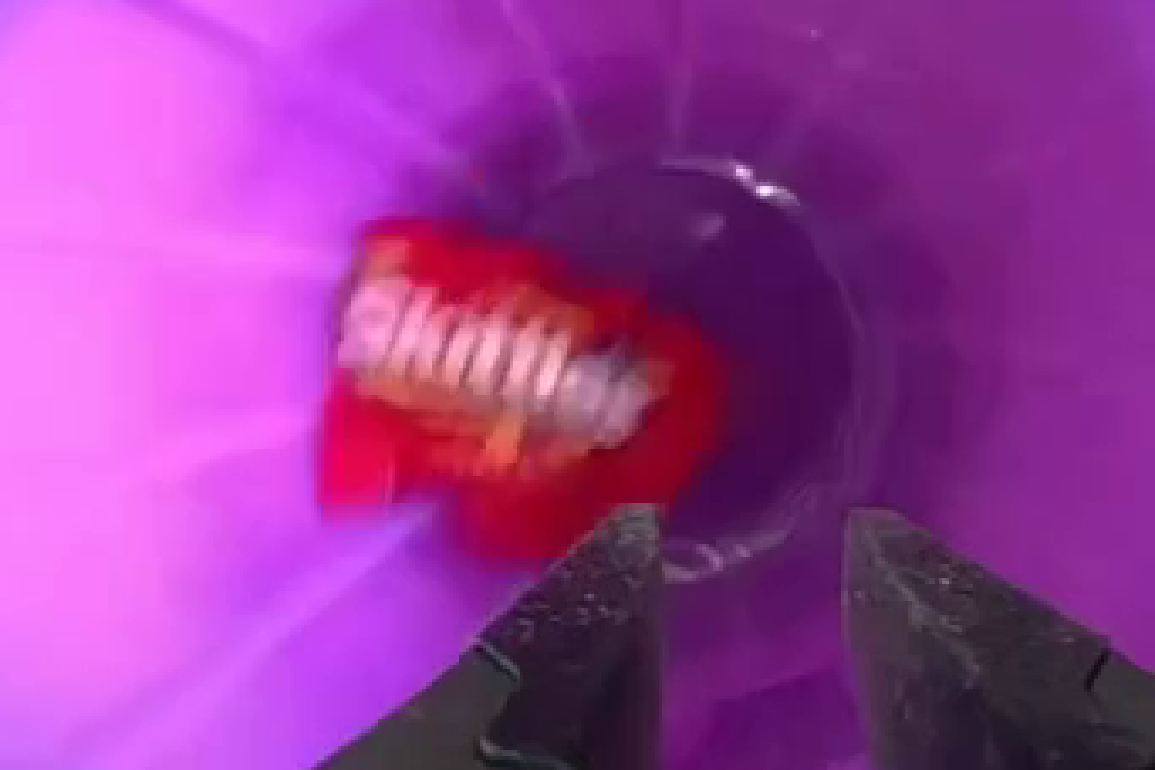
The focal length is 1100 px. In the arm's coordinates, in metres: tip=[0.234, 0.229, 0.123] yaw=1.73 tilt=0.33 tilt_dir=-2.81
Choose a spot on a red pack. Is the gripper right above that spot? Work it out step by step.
Red pack: at (525, 400)
Where the gripper would land: (742, 450)
Gap right in the picture ≈ -0.037 m
Gap up in the picture ≈ 0.012 m
Picture right, in the arm's axes = (cos(yaw), sin(yaw)) = (cos(1.73), sin(1.73)) = (-0.159, 0.987)
Picture up, in the arm's axes = (-sin(yaw), cos(yaw)) = (-0.987, -0.159)
Move = gap right × picture right + gap up × picture up = -0.037 × (-0.159, 0.987) + 0.012 × (-0.987, -0.159) = (-0.006, -0.038) m
Target = tip + move = (0.234, 0.229) + (-0.006, -0.038) = (0.228, 0.191) m
Distance to move = √((-0.006)² + (-0.038)²) = 0.038 m
Lined up (within 0.02 m)? 0.038 ≥ 0.02, so no
